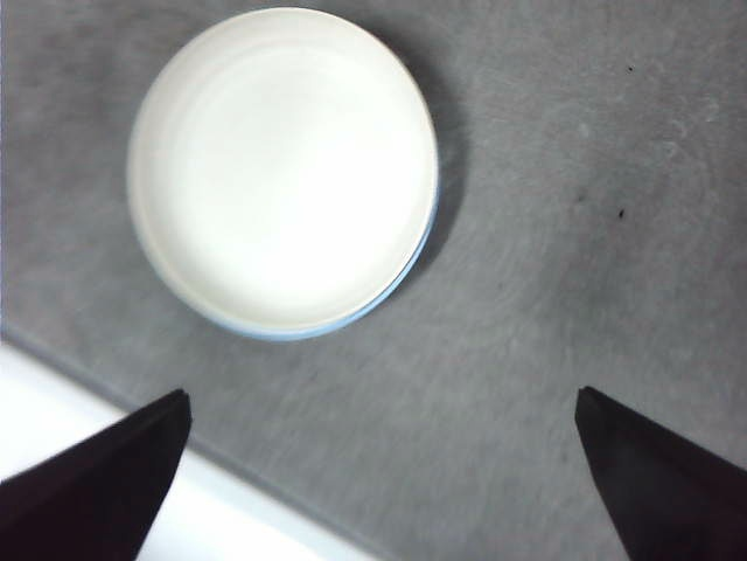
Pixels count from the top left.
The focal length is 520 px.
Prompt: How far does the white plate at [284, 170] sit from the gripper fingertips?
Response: Roughly 26.4 centimeters.

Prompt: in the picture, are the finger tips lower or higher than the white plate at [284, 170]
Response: Lower.

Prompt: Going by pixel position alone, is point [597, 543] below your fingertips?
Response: Yes.

